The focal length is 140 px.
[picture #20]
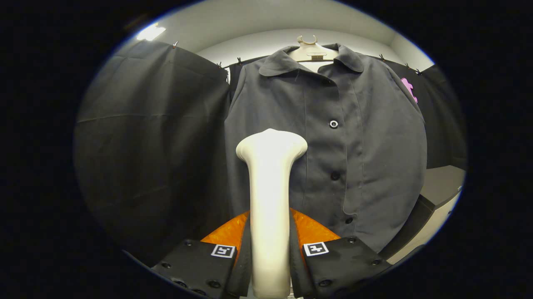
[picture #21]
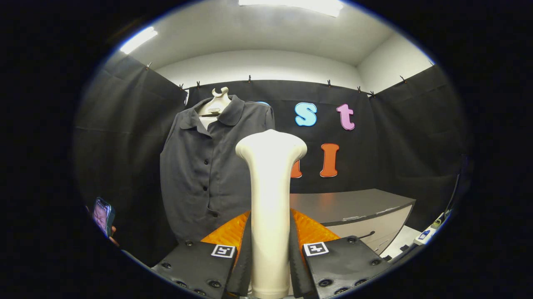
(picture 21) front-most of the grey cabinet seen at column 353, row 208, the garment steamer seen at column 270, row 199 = The garment steamer
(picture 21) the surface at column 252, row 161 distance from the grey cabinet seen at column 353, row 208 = 47 centimeters
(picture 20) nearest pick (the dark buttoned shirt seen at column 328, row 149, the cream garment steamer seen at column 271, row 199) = The cream garment steamer
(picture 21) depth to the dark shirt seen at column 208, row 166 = 40 centimeters
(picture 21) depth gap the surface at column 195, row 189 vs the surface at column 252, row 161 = 26 centimeters
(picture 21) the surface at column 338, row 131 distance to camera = 109 centimeters
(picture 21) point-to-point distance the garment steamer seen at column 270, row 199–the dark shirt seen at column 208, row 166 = 35 centimeters
